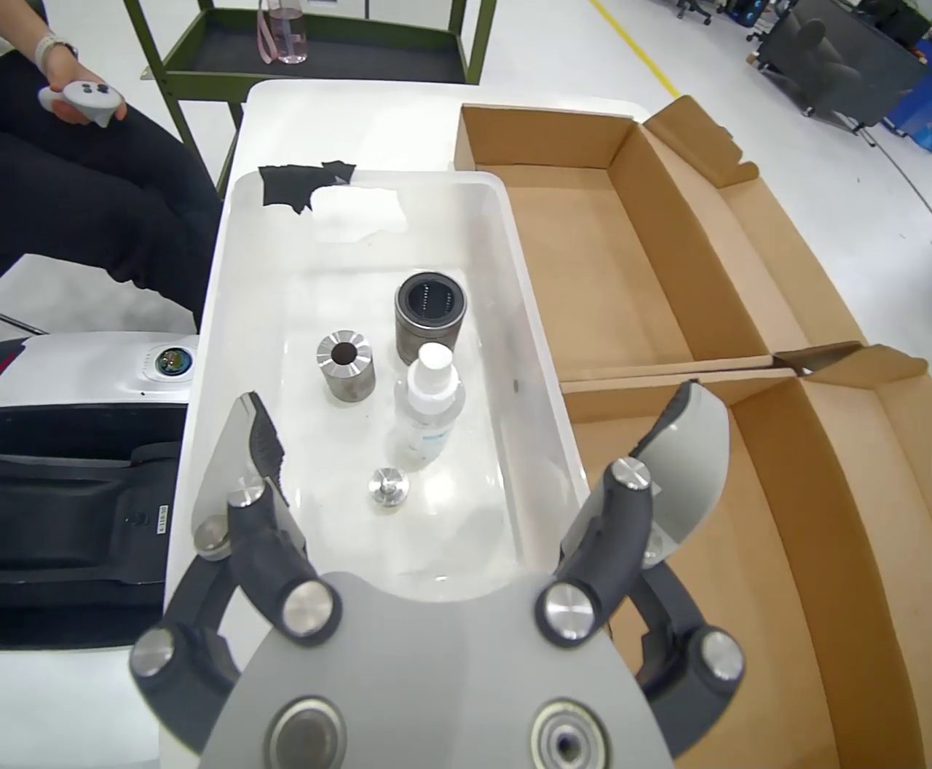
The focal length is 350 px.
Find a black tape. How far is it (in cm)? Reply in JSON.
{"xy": [294, 186], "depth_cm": 25.0}
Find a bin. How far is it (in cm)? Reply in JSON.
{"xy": [221, 306], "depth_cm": 20.4}
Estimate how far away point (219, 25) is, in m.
0.766
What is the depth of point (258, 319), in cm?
26.6
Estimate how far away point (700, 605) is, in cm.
24.5
